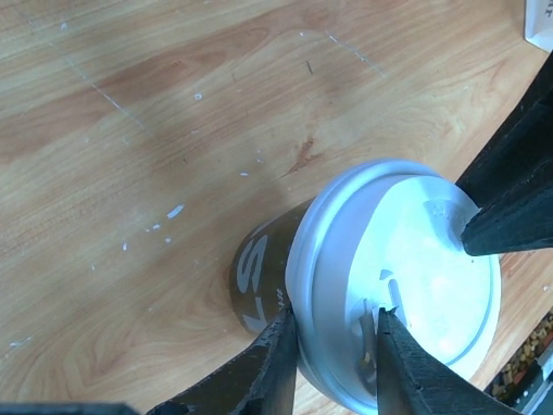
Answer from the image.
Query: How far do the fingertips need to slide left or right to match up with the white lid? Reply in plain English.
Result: The left-right offset of the white lid with respect to the end effector is 1.1 centimeters to the right.
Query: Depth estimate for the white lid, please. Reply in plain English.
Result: Along the camera's viewing axis, the white lid is 13.8 centimeters out.
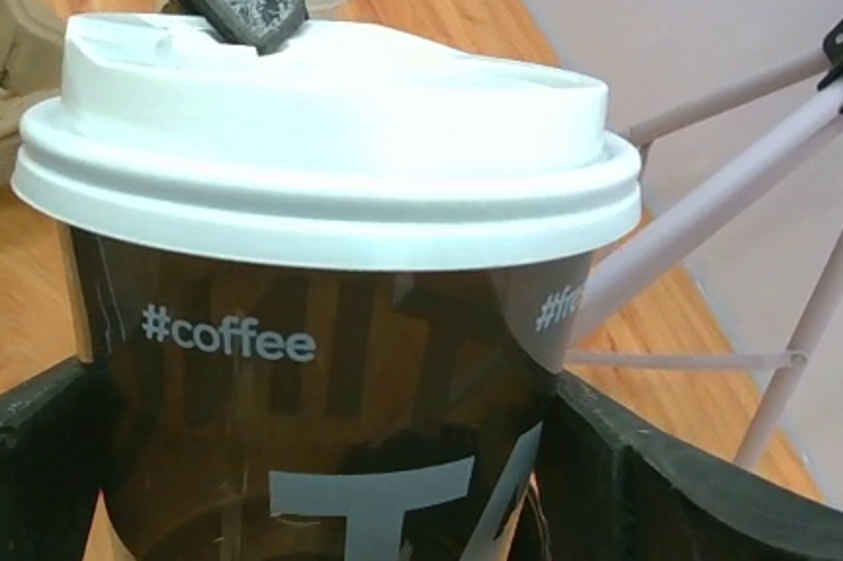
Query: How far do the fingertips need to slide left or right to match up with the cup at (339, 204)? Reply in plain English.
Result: The left-right offset of the cup at (339, 204) with respect to the end effector is 0.5 centimeters to the right.
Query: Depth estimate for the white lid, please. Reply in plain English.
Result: Along the camera's viewing axis, the white lid is 9.2 centimeters out.
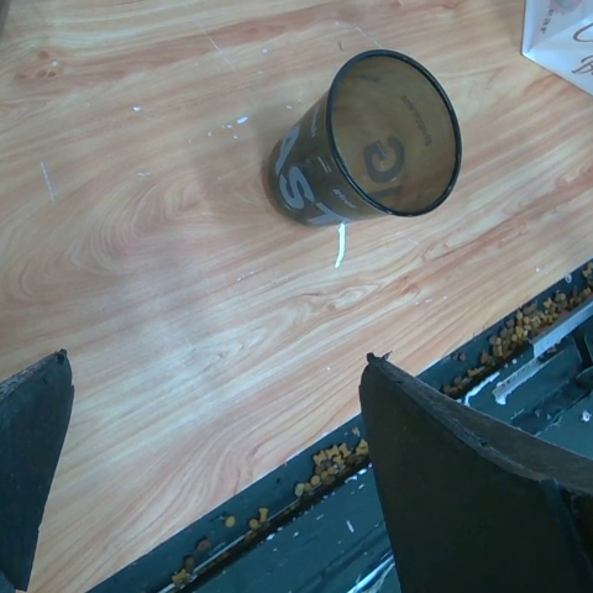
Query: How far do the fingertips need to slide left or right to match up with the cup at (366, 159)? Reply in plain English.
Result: The left-right offset of the cup at (366, 159) with respect to the end effector is 9.6 centimeters to the right.
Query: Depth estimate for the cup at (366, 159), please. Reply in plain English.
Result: Along the camera's viewing axis, the cup at (366, 159) is 35.1 centimeters out.
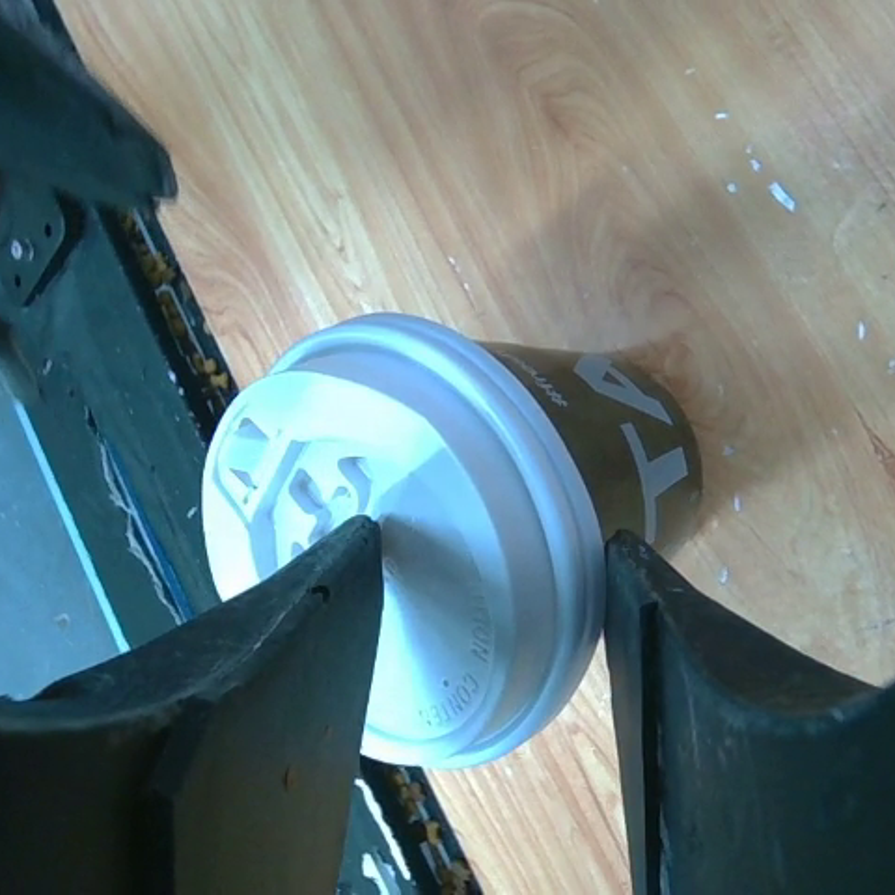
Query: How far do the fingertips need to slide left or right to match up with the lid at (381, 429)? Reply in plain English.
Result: The left-right offset of the lid with respect to the end effector is 1.8 centimeters to the left.
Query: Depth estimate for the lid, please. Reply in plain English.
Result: Along the camera's viewing axis, the lid is 13.7 centimeters out.
